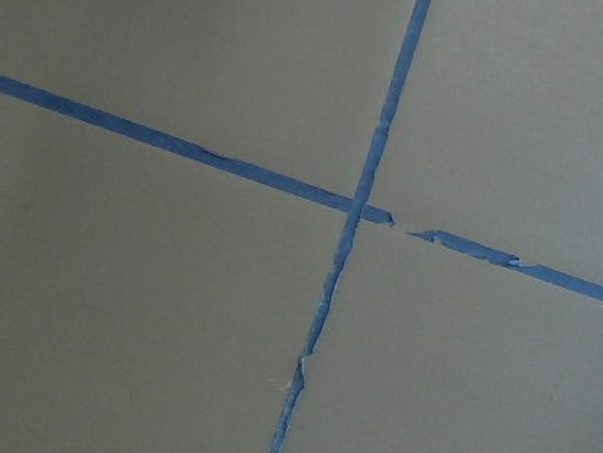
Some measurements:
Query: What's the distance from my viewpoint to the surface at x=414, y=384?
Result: About 46.0 cm.
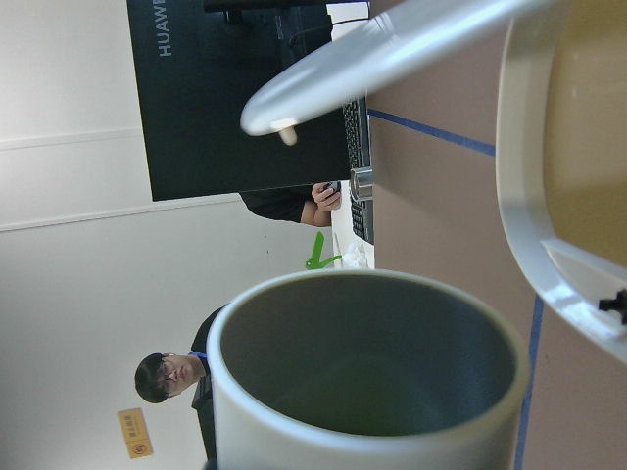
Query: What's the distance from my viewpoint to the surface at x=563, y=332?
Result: About 35.5 cm.
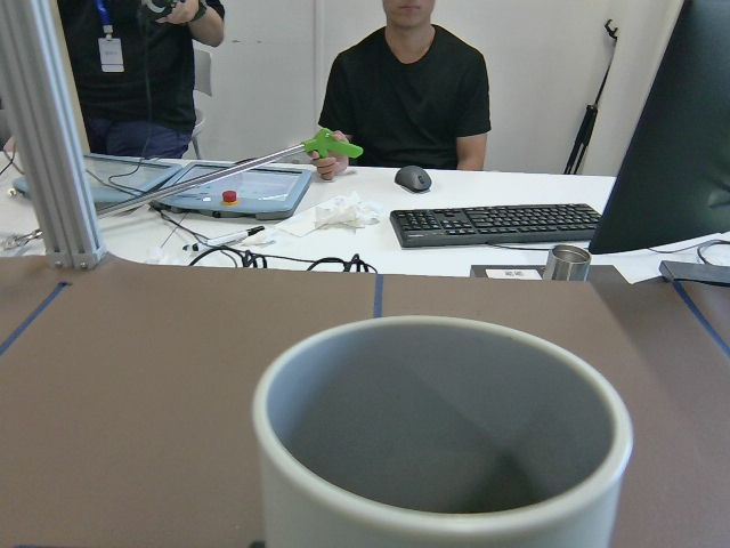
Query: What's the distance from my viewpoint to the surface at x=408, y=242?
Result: About 99.0 cm.
